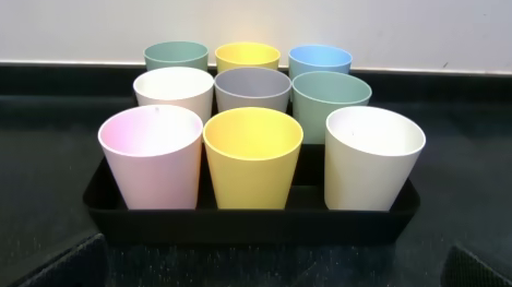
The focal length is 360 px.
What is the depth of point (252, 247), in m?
0.283
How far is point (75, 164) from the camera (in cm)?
36.4
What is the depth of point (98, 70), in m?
0.454
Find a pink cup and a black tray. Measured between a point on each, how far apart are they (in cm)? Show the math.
Pink cup: at (151, 133), depth ≈ 28.7 cm
Black tray: at (301, 225), depth ≈ 26.6 cm
Difference across the image ≈ 13.8 cm
Depth difference = 28.7 - 26.6 = 2.1 cm
Straight-line distance = √(difference across the image² + depth difference²) = √(13.8² + 2.1²) = 14.0 cm
